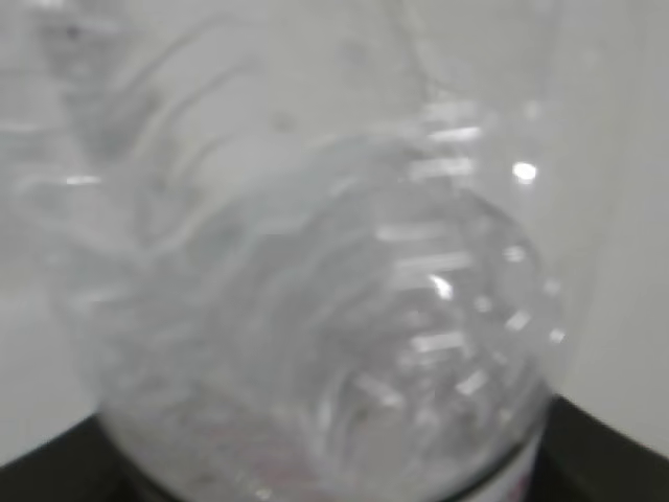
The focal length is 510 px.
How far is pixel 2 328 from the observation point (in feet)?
0.63

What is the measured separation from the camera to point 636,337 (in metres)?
0.30

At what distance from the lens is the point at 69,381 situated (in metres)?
0.21

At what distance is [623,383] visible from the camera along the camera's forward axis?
29.8cm

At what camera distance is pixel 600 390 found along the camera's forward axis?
297mm

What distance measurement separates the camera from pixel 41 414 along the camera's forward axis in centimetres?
19.4

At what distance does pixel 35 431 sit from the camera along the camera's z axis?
0.19m

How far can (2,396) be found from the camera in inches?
7.26
